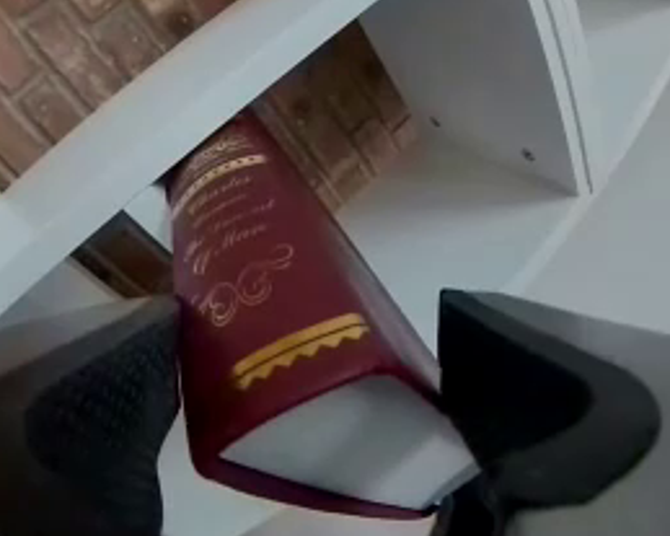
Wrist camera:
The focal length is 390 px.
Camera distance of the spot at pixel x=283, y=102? about 0.439 metres
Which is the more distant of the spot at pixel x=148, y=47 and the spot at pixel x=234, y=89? the spot at pixel x=148, y=47
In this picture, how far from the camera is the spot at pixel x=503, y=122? about 0.304 metres
